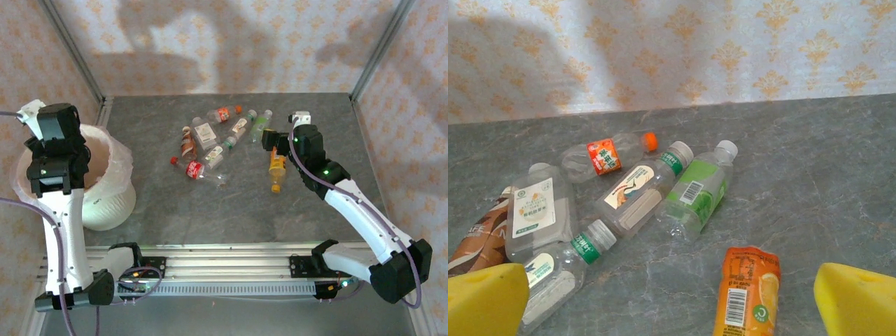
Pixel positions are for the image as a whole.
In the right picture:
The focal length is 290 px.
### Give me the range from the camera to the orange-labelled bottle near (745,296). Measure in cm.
That's 27.8 centimeters.

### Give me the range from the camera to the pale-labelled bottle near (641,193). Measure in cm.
That's 38.2 centimeters.

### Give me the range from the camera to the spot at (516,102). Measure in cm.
That's 63.0 centimeters.

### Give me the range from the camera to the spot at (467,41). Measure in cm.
That's 52.9 centimeters.

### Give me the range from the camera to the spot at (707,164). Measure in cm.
That's 39.5 centimeters.

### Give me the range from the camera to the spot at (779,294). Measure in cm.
That's 32.8 centimeters.

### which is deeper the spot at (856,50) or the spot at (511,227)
The spot at (856,50) is farther.

